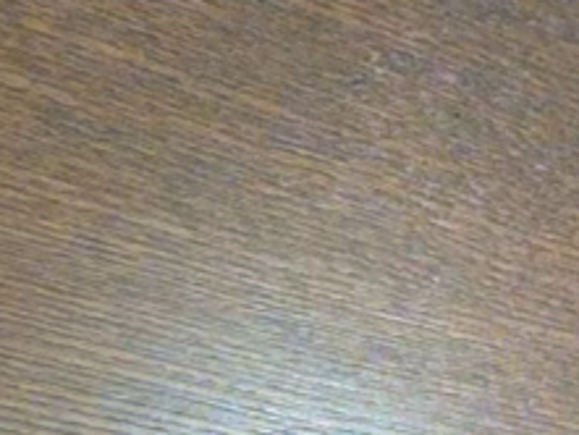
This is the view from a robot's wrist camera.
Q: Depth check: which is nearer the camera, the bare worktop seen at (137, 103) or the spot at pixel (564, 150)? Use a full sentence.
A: In the comparison between the bare worktop seen at (137, 103) and the spot at pixel (564, 150), the closer to the camera is the bare worktop seen at (137, 103).
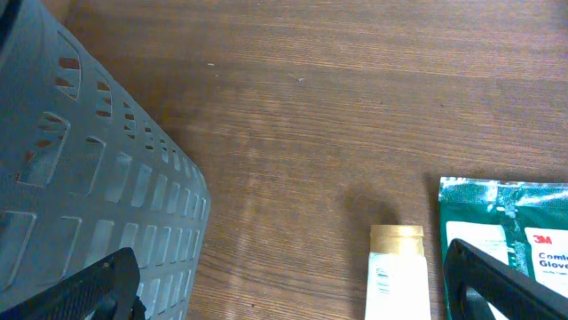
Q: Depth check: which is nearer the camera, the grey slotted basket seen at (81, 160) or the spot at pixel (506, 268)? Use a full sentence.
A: In the comparison between the grey slotted basket seen at (81, 160) and the spot at pixel (506, 268), the closer to the camera is the spot at pixel (506, 268).
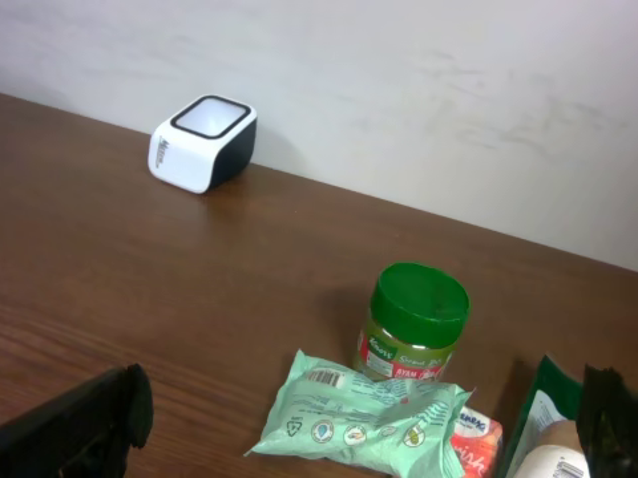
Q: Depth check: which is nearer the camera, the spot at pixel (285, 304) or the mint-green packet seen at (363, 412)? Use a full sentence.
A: In the comparison between the spot at pixel (285, 304) and the mint-green packet seen at (363, 412), the closer to the camera is the mint-green packet seen at (363, 412).
